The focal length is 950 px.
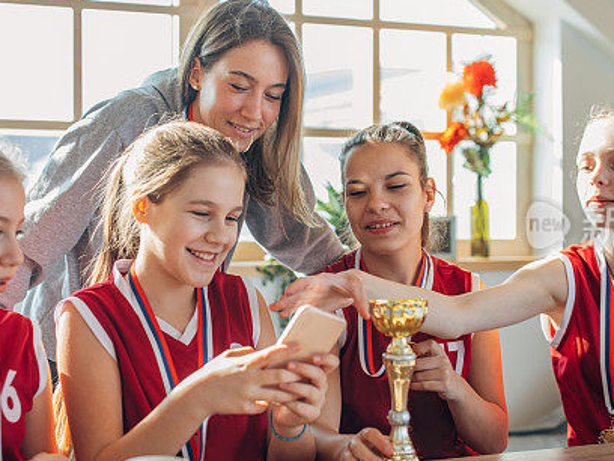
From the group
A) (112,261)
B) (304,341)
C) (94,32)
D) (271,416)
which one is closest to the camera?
(304,341)

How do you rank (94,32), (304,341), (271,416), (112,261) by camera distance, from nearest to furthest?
(304,341)
(271,416)
(112,261)
(94,32)

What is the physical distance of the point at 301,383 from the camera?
1.35 metres

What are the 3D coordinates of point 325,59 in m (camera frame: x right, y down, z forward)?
(0.09, -0.82, 4.58)

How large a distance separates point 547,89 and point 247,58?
309cm

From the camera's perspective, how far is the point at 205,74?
84.8 inches

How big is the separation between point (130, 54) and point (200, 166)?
8.54 feet

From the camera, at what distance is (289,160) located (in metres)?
2.25

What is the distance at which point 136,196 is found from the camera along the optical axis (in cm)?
176

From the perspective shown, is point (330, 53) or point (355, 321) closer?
point (355, 321)

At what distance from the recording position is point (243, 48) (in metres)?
2.09

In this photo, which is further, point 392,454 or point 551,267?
point 551,267

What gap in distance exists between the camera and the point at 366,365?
6.55ft

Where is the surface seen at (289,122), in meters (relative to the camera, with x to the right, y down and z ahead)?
(-0.04, -0.25, 2.21)

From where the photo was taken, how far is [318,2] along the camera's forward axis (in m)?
4.55

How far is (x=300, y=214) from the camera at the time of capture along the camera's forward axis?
2.30m

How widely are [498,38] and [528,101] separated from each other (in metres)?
0.45

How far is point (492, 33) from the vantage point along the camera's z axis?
16.1ft

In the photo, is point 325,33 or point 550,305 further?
point 325,33

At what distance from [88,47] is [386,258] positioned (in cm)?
244

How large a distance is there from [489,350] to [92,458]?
2.91ft

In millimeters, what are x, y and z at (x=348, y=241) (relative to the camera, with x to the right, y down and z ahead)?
(137, 38, 3194)

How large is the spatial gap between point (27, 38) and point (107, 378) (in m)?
2.74
